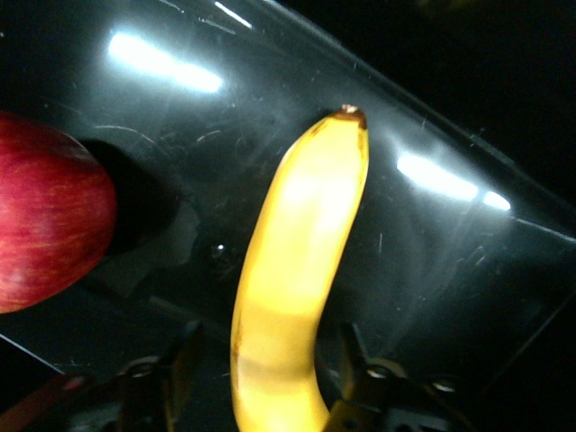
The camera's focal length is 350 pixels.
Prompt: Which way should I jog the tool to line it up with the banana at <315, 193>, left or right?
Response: right

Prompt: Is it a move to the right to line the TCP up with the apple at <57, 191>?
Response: nope

